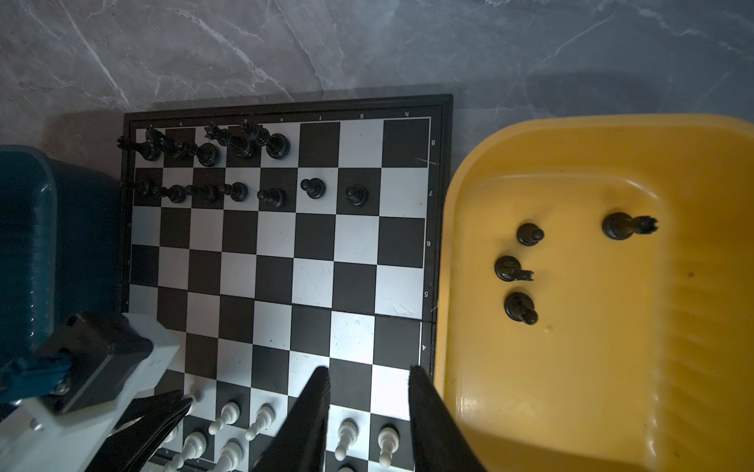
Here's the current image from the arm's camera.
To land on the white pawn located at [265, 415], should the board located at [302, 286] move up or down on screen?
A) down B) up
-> A
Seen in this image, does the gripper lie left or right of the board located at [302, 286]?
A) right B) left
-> A
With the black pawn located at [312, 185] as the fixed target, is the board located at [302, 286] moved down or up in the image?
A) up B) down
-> A
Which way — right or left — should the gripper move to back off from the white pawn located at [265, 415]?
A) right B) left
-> A
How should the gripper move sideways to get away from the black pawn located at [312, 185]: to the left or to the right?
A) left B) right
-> B
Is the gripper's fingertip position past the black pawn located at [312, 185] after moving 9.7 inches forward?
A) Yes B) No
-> A
